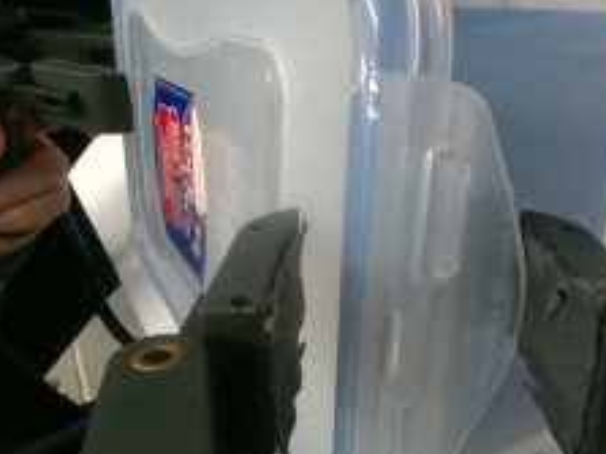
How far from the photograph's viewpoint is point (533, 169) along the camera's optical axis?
0.111 meters

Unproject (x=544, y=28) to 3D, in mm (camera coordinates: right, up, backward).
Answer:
(41, 34, -98)

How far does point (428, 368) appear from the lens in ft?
0.317

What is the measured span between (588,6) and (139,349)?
0.095 metres

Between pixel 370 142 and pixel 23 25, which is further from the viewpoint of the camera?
pixel 23 25

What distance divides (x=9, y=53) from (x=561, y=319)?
0.877 ft

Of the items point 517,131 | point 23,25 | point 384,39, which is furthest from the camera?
point 23,25

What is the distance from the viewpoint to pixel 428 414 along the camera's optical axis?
0.102 m

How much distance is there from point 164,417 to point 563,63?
9.0 cm

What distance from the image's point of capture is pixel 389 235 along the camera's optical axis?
0.088 meters

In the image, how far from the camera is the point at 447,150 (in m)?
0.086

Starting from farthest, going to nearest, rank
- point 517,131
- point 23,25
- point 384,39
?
point 23,25
point 517,131
point 384,39

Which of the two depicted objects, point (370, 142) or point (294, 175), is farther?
point (294, 175)

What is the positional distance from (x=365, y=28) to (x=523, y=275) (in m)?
0.050

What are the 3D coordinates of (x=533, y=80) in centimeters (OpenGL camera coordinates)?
(4.1, 2.6, -10.1)

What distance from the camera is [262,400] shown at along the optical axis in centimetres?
7.3

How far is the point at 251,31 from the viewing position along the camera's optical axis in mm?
130

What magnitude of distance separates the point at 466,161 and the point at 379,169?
0.015 metres

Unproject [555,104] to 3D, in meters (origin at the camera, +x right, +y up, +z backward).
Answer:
(0.047, 0.023, -0.107)

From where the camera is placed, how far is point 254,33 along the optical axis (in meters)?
0.129

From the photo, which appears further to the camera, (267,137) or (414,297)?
(267,137)

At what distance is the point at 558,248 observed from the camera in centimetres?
8.7

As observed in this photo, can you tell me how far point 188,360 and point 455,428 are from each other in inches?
2.53
